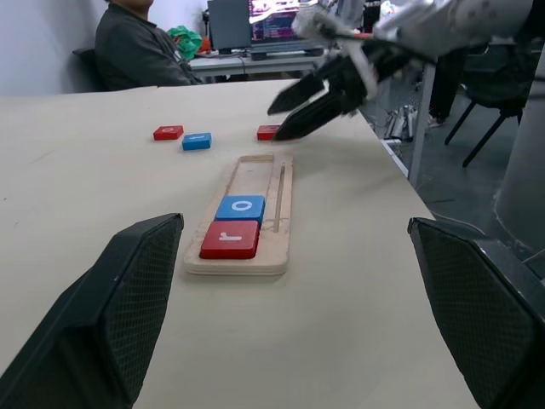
Operator: Figure out the depth difference between the spot at (266, 122) and the closer spot at (133, 270)
I need it in inches. No need to be exact.
Robot: 15 inches.
Operator: What's the depth of the spot at (169, 280) in this frame, in inches? No need to be exact.
Robot: 4 inches.
Operator: The spot at (394, 397) and the spot at (146, 24): which is further from the camera?
Robot: The spot at (146, 24).
Operator: From the camera, how far is the spot at (456, 230), in inches? No need to be exact.
Robot: 3 inches.
